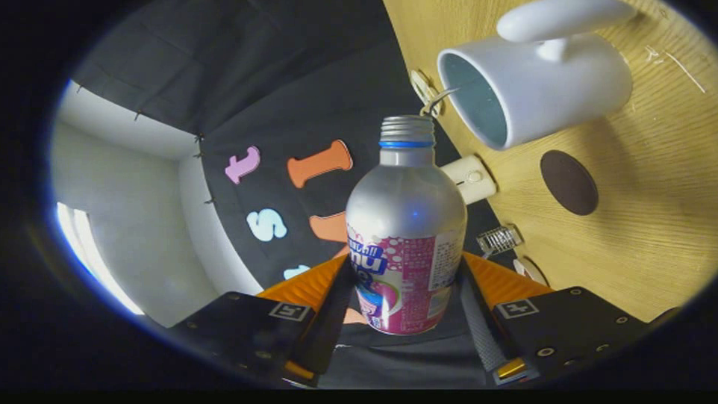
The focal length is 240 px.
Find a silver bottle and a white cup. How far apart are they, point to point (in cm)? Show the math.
Silver bottle: at (405, 203), depth ≈ 9.9 cm
White cup: at (541, 76), depth ≈ 8.2 cm
Gap in the image plane ≈ 8.3 cm
Depth gap = 9.9 - 8.2 = 1.7 cm
Total distance = sqrt(gap in the image plane^2 + depth gap^2) = sqrt(8.3^2 + 1.7^2) = 8.5 cm
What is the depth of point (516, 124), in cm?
9.3
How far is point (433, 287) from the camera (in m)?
0.107
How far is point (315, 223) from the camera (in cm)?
78.0
